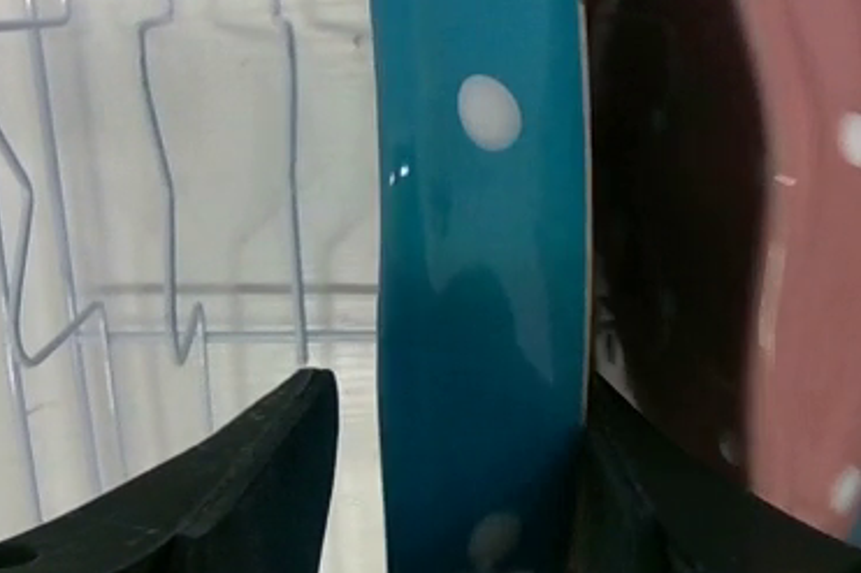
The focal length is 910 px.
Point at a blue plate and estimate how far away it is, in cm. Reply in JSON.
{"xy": [479, 28], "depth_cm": 10.3}
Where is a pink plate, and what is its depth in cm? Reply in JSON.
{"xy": [746, 70], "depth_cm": 10.1}
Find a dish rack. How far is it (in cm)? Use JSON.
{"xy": [66, 151], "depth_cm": 28.8}
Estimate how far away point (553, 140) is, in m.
0.107
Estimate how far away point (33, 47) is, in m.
0.279
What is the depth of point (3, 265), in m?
0.299
